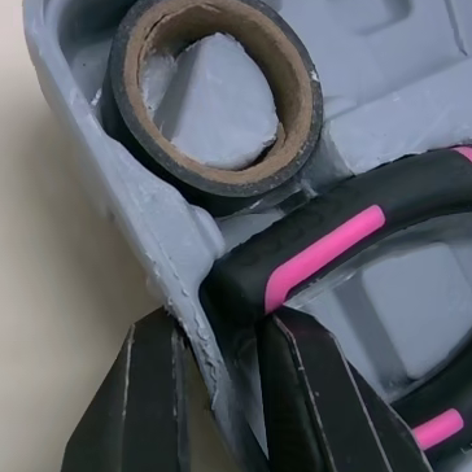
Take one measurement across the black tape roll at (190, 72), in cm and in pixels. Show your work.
Physical size ≈ 3.9 cm
Opposite edges: (123, 19), (304, 163)
Size in the image = sqrt((304 - 123)^2 + (163 - 19)^2) = 231 px
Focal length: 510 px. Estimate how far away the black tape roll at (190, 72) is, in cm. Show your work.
Distance from the camera = focal length * physical size / size in the image = 510 * 3.9 / 231 = 8.6 cm
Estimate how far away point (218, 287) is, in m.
0.085
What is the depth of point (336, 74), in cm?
11.0
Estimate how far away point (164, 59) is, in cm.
9.3
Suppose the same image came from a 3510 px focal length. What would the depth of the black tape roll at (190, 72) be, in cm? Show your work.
Distance from the camera = focal length * physical size / size in the image = 3510 * 3.9 / 231 = 59.3 cm
